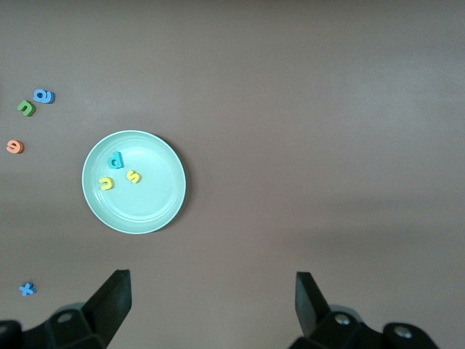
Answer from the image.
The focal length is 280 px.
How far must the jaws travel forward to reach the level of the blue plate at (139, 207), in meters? 0.39 meters
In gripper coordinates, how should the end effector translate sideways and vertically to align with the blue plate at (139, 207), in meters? left: 0.17 meters, down: 0.05 meters
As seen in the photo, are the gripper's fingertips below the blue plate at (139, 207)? yes
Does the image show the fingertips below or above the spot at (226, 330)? above
